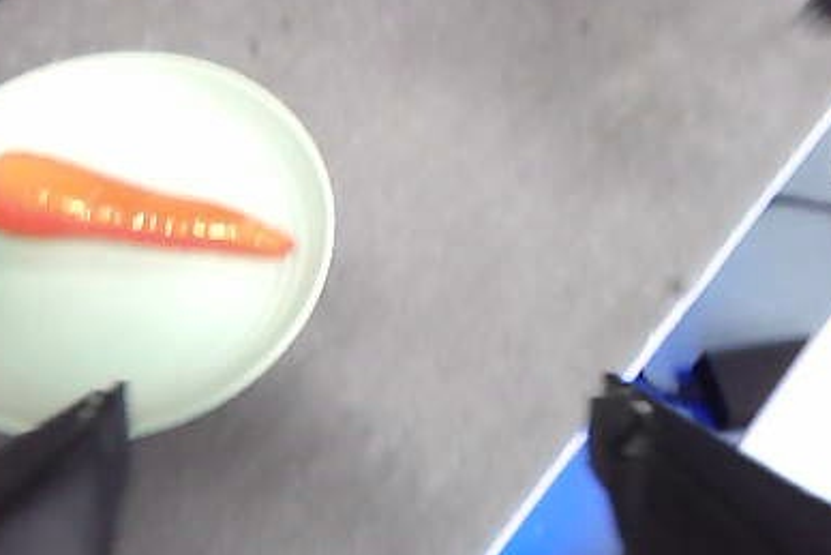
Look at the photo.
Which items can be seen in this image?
The image shows an orange carrot-shaped object, a pale green dish, a blue and white box-like object with dark contents, and two dark gripper fingers.
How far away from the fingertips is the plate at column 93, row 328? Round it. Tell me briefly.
Measured at the fingertips, my distance to the plate at column 93, row 328 is 33 centimetres.
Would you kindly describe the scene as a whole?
A pale green dish holding an orange, carrot-shaped object is at the left on a grey surface. At the right is part of a blue and white box-like structure with something dark inside it. Two dark gripper fingers extend into view from the lower corners, and the picture is somewhat blurry.
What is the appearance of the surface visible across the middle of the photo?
A plain, mottled grey surface.
